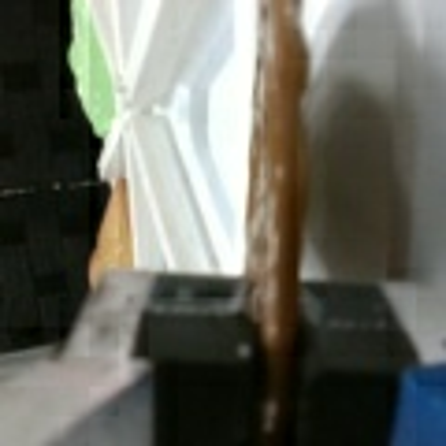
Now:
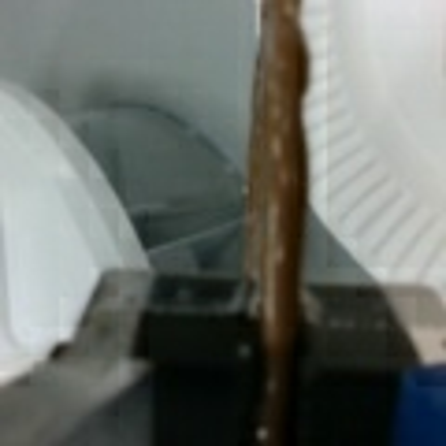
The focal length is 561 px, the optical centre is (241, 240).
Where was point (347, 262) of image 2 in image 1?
out of view
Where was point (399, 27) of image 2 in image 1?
out of view
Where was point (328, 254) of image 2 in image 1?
out of view
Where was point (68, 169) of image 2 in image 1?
out of view
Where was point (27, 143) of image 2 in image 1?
out of view
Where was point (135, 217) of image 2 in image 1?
out of view
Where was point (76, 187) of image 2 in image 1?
out of view
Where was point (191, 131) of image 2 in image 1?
out of view
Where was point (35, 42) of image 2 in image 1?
out of view
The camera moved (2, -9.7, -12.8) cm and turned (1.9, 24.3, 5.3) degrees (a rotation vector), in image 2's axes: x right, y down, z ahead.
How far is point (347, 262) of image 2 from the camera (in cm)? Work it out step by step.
Match in image 1: out of view, so can't triangulate
Estimated depth ≈ 23.9 cm
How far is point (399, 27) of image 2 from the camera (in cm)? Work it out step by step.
Match in image 1: out of view, so can't triangulate
Estimated depth ≈ 19.6 cm
